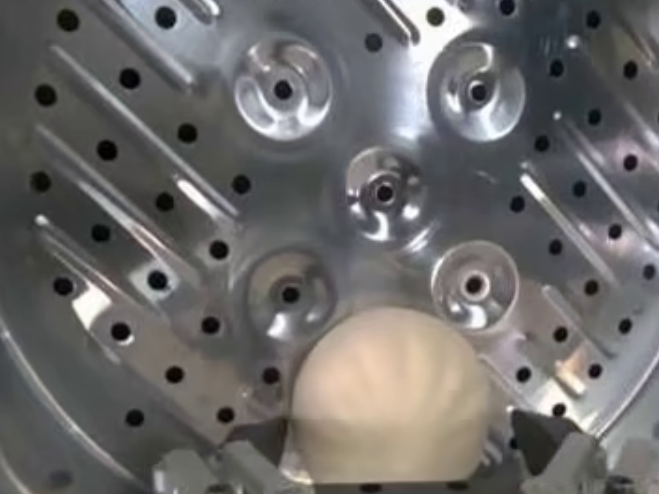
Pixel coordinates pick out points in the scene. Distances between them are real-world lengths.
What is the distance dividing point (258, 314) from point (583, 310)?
0.13m

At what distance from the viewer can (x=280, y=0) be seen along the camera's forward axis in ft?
0.71

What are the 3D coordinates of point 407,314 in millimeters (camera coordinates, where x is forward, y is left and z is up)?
(246, -32, -27)

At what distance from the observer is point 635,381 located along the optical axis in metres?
0.25

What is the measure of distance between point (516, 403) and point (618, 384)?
0.05 m

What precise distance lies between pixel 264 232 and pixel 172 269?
0.115ft

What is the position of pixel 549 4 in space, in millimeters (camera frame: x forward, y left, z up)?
(230, -83, 90)

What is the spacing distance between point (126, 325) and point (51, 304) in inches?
1.00

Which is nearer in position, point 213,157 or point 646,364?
point 213,157

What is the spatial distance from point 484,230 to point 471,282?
21 mm

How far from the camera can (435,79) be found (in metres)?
0.23

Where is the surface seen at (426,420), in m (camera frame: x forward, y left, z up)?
(0.230, -0.037, -0.067)

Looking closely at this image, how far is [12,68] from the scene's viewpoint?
208 mm

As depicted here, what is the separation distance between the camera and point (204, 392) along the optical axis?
0.23 m

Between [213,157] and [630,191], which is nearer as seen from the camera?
[213,157]

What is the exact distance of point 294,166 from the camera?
0.23 m

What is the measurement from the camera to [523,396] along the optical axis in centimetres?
24.7

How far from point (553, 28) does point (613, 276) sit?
102 mm

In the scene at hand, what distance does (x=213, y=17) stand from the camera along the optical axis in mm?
215

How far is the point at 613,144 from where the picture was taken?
0.24m
